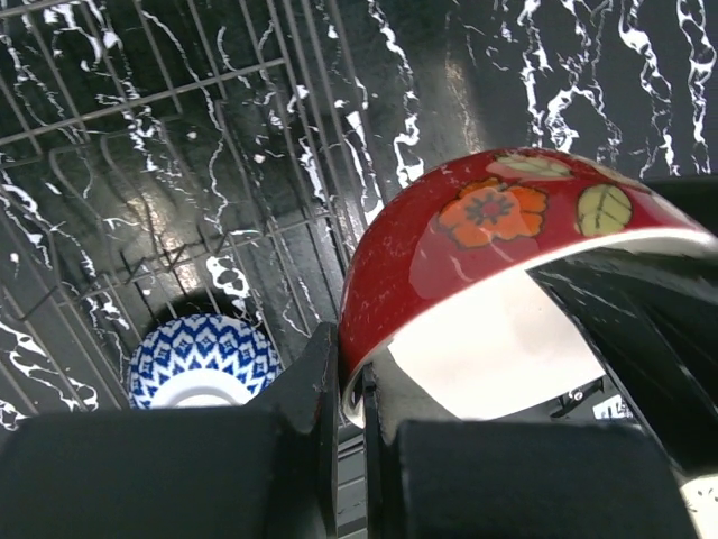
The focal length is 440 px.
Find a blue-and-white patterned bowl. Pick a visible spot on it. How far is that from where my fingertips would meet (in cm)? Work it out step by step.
Where the fingertips would meet: at (355, 330), depth ≈ 14.9 cm
Blue-and-white patterned bowl: at (200, 359), depth ≈ 30.1 cm
Forward = object depth - fingertip depth = 30.1 - 14.9 = 15.2 cm
Right of the fingertips ≈ -10.9 cm
Down from the fingertips ≈ 4.0 cm
Distance = √(forward² + right² + down²) = √(15.2² + (-10.9)² + 4.0²) = 19.1 cm
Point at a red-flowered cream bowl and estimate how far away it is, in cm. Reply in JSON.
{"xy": [442, 297], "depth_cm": 9.5}
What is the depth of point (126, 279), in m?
0.334
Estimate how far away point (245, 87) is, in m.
0.307
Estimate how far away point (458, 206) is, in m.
0.108
